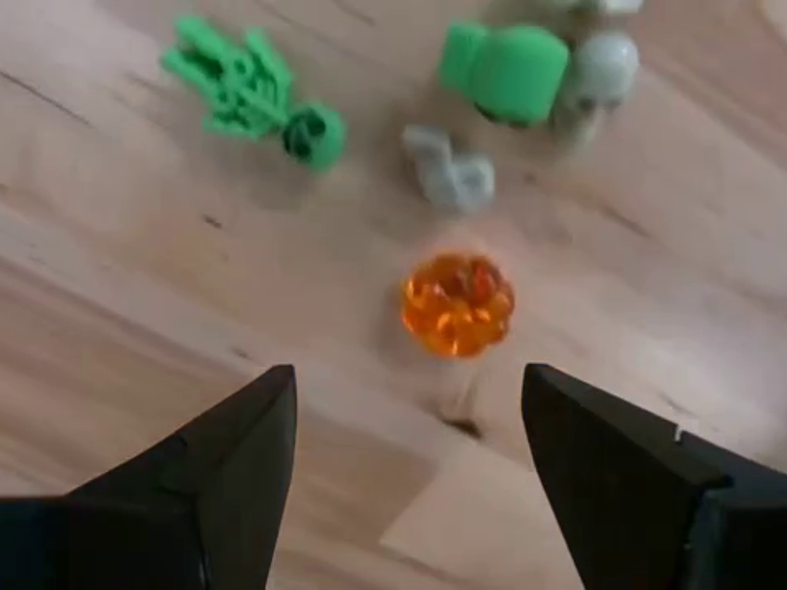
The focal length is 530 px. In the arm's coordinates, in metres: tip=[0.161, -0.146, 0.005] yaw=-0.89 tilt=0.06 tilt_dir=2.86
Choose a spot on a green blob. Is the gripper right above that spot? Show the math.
Green blob: pixel (502, 64)
Going straight down, the gripper lands at: (416, 348)
Offset right in the picture ~ 0.009 m
Offset up in the picture ~ 0.061 m
Picture right, in the arm's axes = (cos(yaw), sin(yaw)) = (cos(-0.89), sin(-0.89)) = (0.629, -0.777)
Picture up, in the arm's axes = (-sin(yaw), cos(yaw)) = (0.777, 0.629)
Move = offset right * picture right + offset up * picture up = 0.009 * (0.629, -0.777) + 0.061 * (0.777, 0.629) = (0.053, 0.031) m
Target = tip + move = (0.161, -0.146) + (0.053, 0.031) = (0.214, -0.115) m
Length of the move = sqrt(0.053**2 + 0.031**2) = 0.061 m
Lined up (within 0.02 m)? 0.061 >= 0.02, so no
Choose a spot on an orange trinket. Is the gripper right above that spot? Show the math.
Orange trinket: pixel (456, 305)
Going straight down, the gripper lands at: (416, 348)
Offset right in the picture ~ 0.008 m
Offset up in the picture ~ 0.014 m
Picture right, in the arm's axes = (cos(yaw), sin(yaw)) = (cos(-0.89), sin(-0.89)) = (0.629, -0.777)
Picture up, in the arm's axes = (-sin(yaw), cos(yaw)) = (0.777, 0.629)
Move = offset right * picture right + offset up * picture up = 0.008 * (0.629, -0.777) + 0.014 * (0.777, 0.629) = (0.016, 0.003) m
Target = tip + move = (0.161, -0.146) + (0.016, 0.003) = (0.177, -0.143) m
Length of the move = sqrt(0.016**2 + 0.003**2) = 0.016 m
Lined up (within 0.02 m)? 0.016 < 0.02, so yes
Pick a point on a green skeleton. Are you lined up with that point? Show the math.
Green skeleton: pixel (248, 82)
Going straight down, the gripper lands at: (416, 348)
Offset right in the picture ~ -0.032 m
Offset up in the picture ~ 0.058 m
Picture right, in the arm's axes = (cos(yaw), sin(yaw)) = (cos(-0.89), sin(-0.89)) = (0.629, -0.777)
Picture up, in the arm's axes = (-sin(yaw), cos(yaw)) = (0.777, 0.629)
Move = offset right * picture right + offset up * picture up = -0.032 * (0.629, -0.777) + 0.058 * (0.777, 0.629) = (0.025, 0.061) m
Target = tip + move = (0.161, -0.146) + (0.025, 0.061) = (0.186, -0.085) m
Length of the move = sqrt(0.025**2 + 0.061**2) = 0.066 m
Lined up (within 0.02 m)? 0.066 >= 0.02, so no
